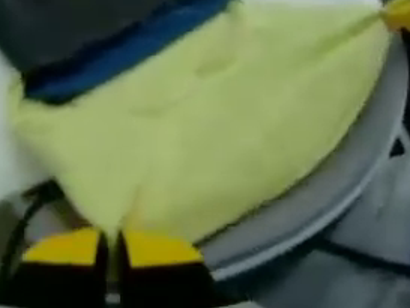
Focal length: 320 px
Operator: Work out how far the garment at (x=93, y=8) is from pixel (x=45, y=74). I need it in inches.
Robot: Around 4.3 inches.
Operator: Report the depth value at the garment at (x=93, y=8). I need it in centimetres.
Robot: 32.9 centimetres, roughly.
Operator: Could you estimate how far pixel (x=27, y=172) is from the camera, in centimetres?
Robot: Around 24.7 centimetres.
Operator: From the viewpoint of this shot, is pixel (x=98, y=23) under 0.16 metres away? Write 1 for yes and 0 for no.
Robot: 0
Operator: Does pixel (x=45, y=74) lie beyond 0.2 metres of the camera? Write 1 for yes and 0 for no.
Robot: 1
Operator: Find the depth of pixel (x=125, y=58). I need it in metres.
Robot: About 0.326 metres from the camera.
